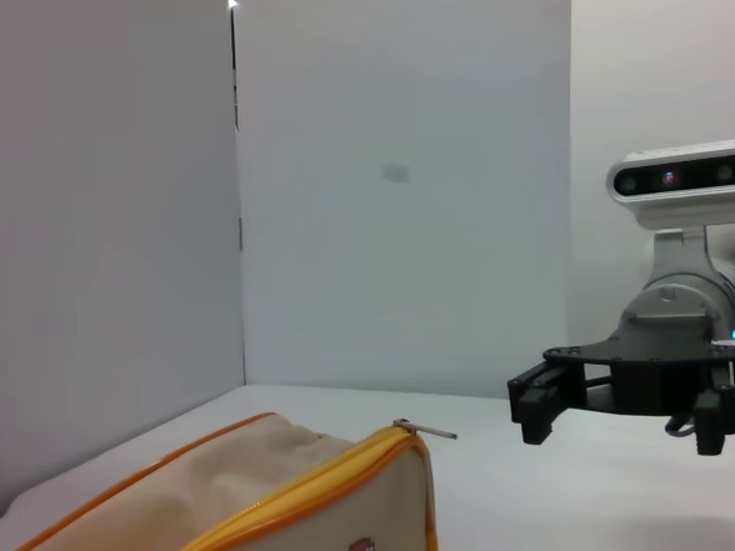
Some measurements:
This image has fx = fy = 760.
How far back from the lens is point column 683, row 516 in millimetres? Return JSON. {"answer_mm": 530}
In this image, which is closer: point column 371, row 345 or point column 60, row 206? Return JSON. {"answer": "point column 60, row 206"}
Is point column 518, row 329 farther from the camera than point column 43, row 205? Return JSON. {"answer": true}
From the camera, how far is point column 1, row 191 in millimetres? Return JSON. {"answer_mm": 591}
